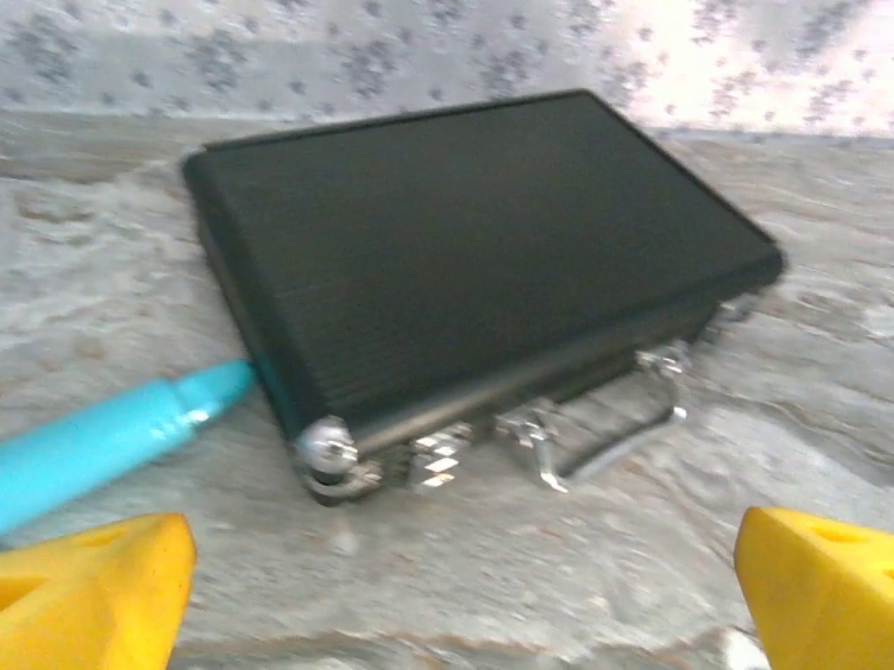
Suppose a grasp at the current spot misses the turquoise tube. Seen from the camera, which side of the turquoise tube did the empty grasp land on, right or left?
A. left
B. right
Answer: B
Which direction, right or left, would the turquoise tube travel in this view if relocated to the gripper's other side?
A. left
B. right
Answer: B
